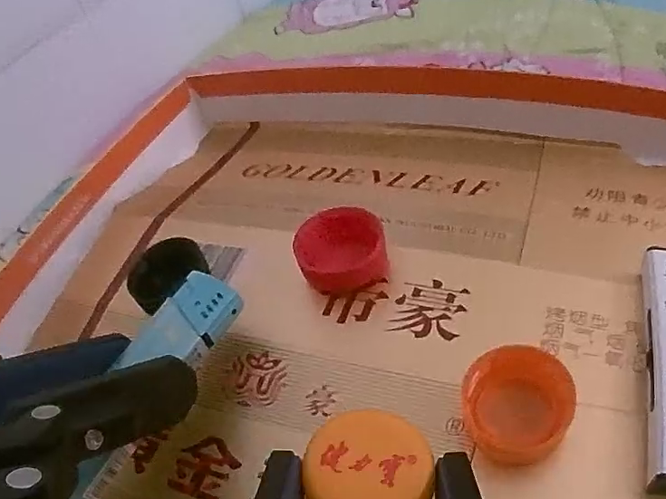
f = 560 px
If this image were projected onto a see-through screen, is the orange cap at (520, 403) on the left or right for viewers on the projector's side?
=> right
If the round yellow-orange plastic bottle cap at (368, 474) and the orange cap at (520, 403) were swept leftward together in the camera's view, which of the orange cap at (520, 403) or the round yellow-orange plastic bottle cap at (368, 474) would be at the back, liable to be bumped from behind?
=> the orange cap
